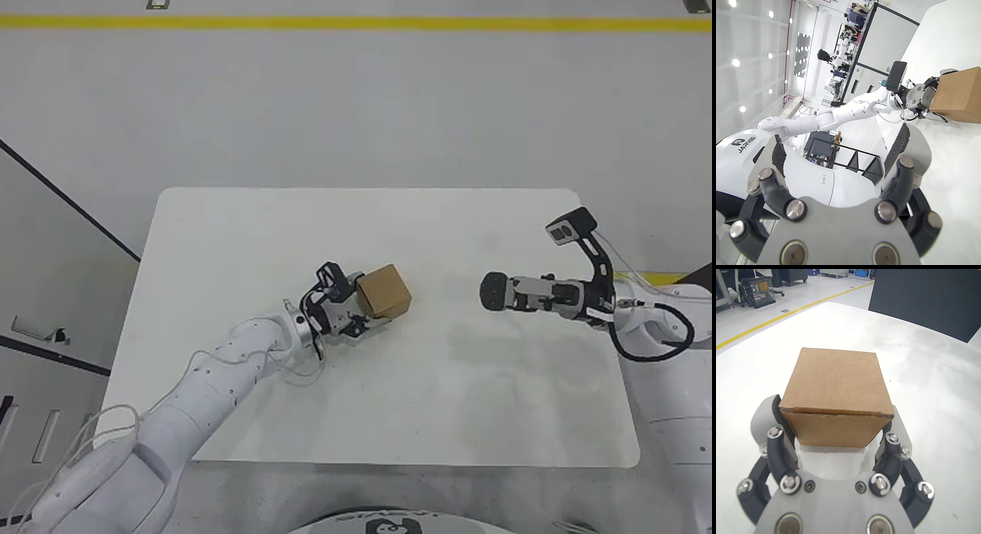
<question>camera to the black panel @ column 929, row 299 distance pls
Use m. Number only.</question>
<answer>0.748</answer>
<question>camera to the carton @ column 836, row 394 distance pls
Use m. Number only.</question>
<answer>0.095</answer>
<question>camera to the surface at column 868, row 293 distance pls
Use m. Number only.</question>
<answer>3.373</answer>
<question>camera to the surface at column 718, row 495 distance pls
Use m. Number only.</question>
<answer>0.097</answer>
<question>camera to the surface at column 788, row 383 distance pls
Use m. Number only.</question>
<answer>0.094</answer>
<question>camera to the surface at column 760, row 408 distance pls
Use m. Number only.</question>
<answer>0.090</answer>
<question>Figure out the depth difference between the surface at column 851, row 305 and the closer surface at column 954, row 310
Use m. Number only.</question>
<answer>1.816</answer>
